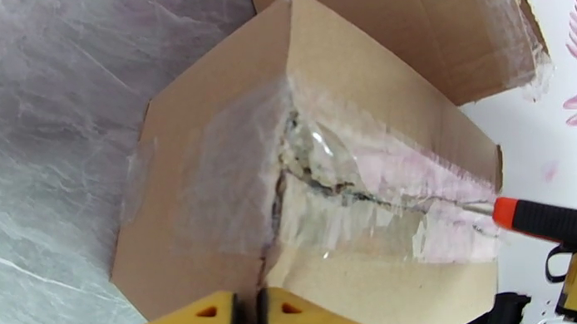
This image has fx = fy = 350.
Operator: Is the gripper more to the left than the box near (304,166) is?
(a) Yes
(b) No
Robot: a
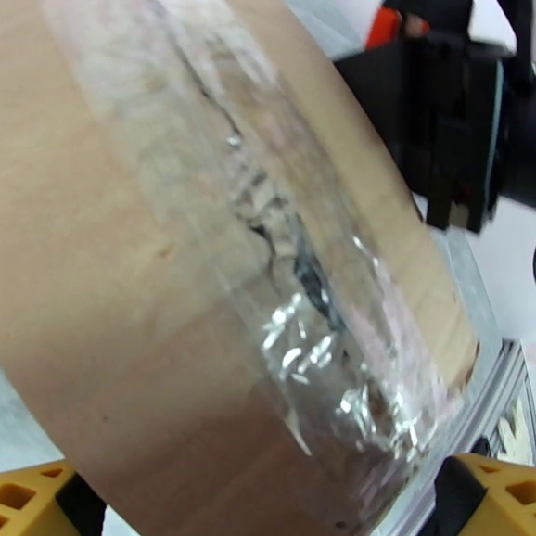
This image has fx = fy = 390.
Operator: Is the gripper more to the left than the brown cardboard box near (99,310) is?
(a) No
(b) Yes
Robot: a
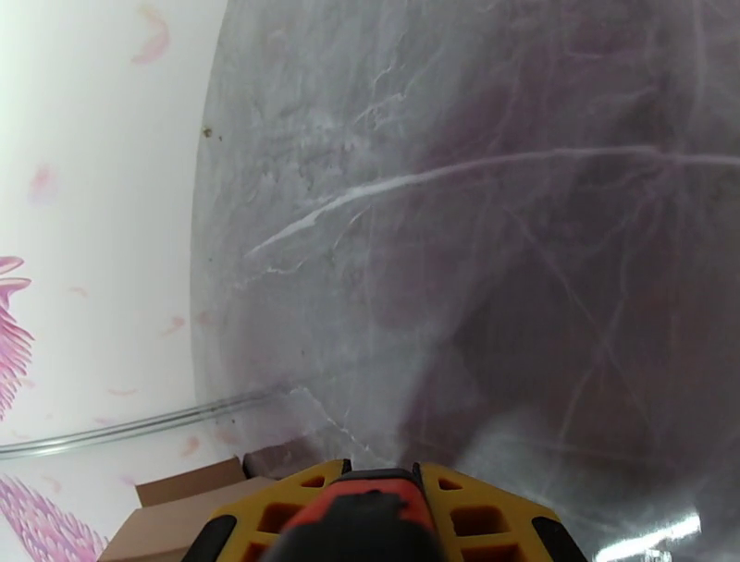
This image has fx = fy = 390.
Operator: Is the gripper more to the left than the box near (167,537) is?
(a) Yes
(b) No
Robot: b
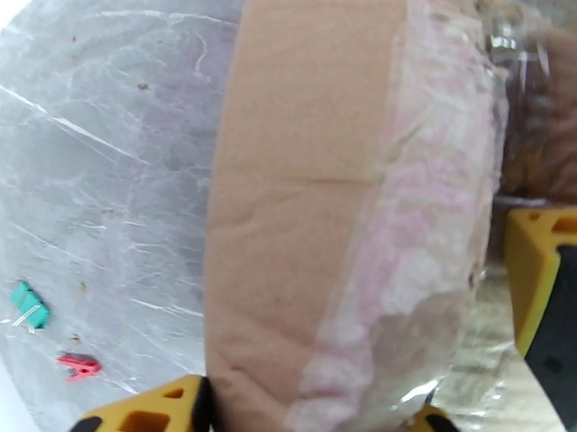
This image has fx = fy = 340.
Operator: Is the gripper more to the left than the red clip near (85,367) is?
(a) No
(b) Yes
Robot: a
